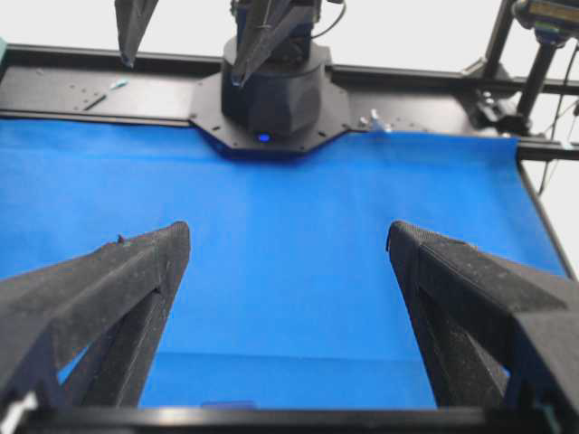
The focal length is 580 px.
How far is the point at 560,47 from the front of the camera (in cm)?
68.2

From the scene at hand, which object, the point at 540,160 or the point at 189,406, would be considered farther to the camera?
the point at 540,160

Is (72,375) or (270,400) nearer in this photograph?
(72,375)

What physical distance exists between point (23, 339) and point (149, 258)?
0.149 ft

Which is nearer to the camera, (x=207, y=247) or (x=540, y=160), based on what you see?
(x=207, y=247)

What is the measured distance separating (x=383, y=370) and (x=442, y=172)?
0.28 m

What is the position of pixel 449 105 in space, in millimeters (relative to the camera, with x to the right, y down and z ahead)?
(227, -145, 769)

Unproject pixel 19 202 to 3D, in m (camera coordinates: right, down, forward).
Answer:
(-0.260, -0.011, 0.575)

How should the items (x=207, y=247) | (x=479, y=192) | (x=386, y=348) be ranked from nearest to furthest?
(x=386, y=348)
(x=207, y=247)
(x=479, y=192)

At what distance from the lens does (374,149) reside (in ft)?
2.18

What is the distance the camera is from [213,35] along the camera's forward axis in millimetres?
877

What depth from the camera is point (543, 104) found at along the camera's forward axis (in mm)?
789

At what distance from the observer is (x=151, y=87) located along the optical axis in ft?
2.48

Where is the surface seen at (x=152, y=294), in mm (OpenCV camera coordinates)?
(-32, 20, 143)

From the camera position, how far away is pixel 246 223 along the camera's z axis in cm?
57.3

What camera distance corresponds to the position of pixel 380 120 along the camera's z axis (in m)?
0.68

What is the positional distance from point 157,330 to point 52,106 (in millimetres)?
639

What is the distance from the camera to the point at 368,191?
2.040 feet

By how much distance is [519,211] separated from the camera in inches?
24.19

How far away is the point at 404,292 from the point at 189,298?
368 mm

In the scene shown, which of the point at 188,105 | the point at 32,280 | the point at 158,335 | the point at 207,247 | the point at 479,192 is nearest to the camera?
the point at 32,280

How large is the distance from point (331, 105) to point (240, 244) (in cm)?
24.3

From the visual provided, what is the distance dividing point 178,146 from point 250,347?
27.6 cm
